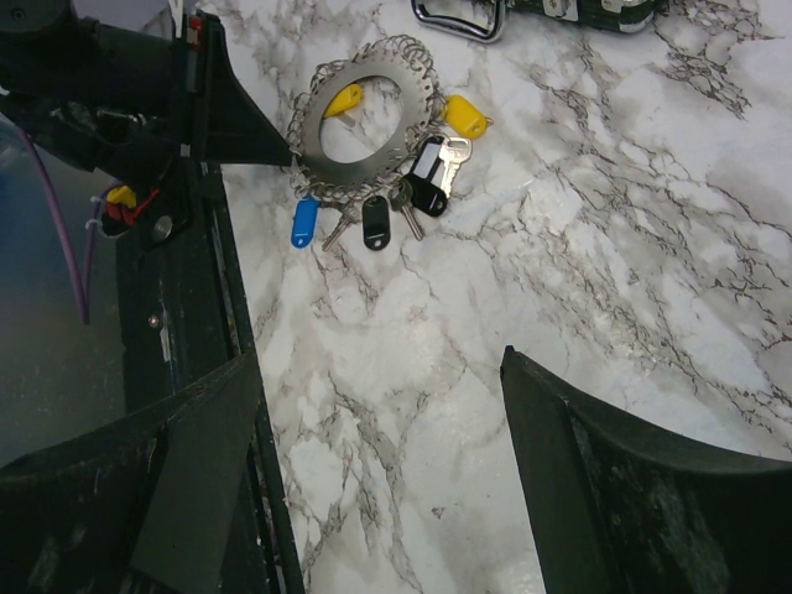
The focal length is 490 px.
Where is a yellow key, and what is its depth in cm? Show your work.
Pixel: (350, 95)
Opposite edges: (330, 117), (360, 87)
Span in pixels = √((360 − 330)² + (117 − 87)²) = 42 px
Actual span ≈ 3.8 cm
Depth = focal length × actual span ÷ span in pixels = 490 × 3.8 ÷ 42 = 44.3 cm
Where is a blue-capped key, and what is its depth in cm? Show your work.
Pixel: (303, 223)
Opposite edges: (300, 248), (308, 197)
Span in pixels = √((308 − 300)² + (248 − 197)²) = 52 px
Actual span ≈ 4.6 cm
Depth = focal length × actual span ÷ span in pixels = 490 × 4.6 ÷ 52 = 43.3 cm
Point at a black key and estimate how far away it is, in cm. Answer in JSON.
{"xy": [375, 209], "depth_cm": 38.6}
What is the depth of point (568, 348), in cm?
29.2
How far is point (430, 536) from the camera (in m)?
0.294
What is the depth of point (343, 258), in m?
0.391
